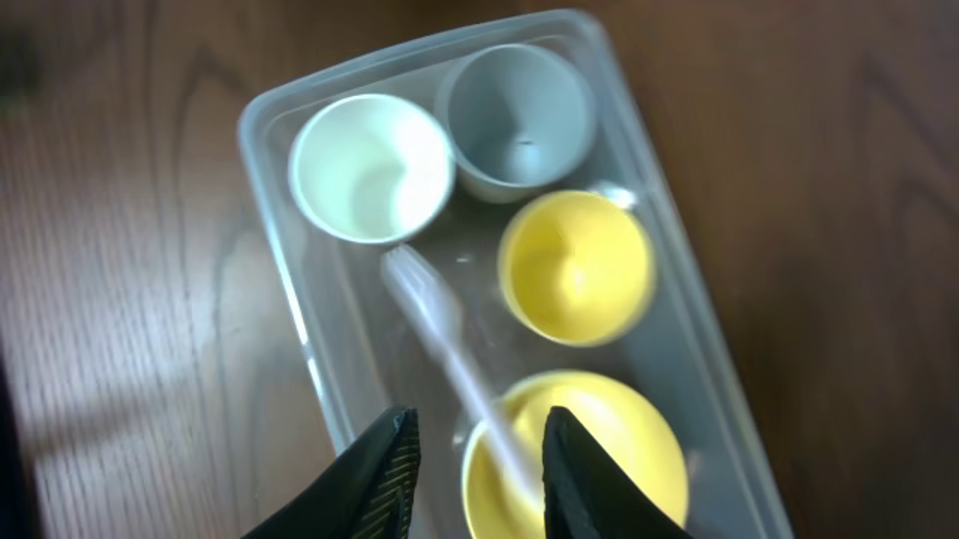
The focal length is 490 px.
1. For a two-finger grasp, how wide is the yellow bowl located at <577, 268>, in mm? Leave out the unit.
78
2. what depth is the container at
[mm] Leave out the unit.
316
